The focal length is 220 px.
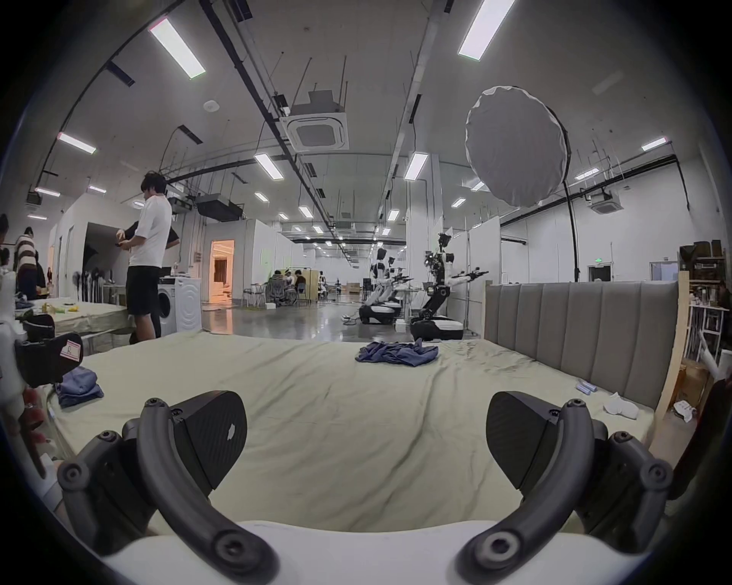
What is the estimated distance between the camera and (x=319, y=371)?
0.749 metres

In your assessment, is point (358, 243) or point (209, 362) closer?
point (209, 362)

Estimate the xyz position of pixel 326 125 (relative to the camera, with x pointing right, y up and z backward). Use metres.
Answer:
(-0.623, 2.653, -2.732)

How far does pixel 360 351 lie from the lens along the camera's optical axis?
99.5 cm

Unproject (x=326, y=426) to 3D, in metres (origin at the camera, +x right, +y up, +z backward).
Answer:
(-0.087, -0.297, -0.420)

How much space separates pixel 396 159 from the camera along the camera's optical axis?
5124 millimetres

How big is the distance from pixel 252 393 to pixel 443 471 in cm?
52.4

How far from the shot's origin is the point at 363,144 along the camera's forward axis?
229.47 inches

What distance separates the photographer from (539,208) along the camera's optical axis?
5825 mm

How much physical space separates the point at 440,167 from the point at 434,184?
107.7 cm

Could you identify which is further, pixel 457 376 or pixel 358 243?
pixel 358 243

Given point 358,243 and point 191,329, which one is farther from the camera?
point 358,243

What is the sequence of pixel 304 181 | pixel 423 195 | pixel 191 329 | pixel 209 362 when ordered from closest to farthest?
pixel 209 362
pixel 191 329
pixel 304 181
pixel 423 195

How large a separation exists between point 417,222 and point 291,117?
192.18 inches

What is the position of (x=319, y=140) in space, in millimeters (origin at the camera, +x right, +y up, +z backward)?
(-817, 2672, -3144)

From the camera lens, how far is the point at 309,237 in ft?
26.786

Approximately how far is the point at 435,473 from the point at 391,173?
7173mm

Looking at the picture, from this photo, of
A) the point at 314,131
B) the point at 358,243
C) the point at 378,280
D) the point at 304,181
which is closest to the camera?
the point at 314,131

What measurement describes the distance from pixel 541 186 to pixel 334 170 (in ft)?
25.467

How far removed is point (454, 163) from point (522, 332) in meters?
7.770

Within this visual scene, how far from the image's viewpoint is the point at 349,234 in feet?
28.673

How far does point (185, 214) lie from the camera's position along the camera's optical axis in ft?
18.815

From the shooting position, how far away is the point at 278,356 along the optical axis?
2.889 ft
